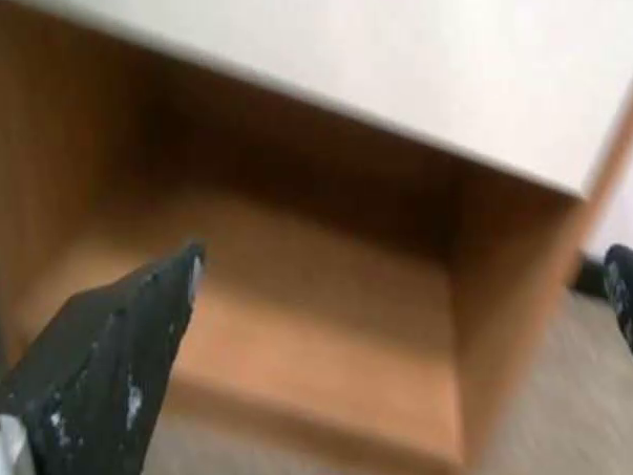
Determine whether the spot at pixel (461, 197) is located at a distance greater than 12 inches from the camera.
Yes.
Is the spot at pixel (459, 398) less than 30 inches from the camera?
Yes.
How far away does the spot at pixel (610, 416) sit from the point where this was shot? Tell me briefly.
Around 24.1 inches.
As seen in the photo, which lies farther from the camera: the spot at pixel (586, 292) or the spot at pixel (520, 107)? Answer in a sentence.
The spot at pixel (586, 292) is the farther one.
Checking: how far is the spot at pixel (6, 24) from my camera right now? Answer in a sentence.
The depth is 13.7 inches.
